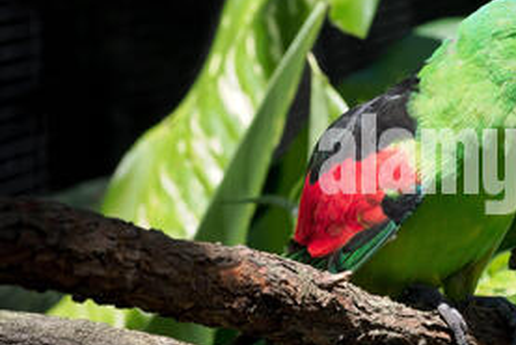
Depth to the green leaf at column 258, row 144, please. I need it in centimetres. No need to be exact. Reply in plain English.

The depth of the green leaf at column 258, row 144 is 96 cm.

